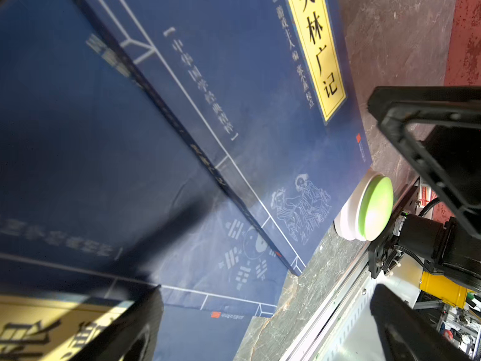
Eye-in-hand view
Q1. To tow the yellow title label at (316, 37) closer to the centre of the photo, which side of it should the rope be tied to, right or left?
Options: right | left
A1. left

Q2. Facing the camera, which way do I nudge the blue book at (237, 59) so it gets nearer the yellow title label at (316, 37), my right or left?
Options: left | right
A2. left

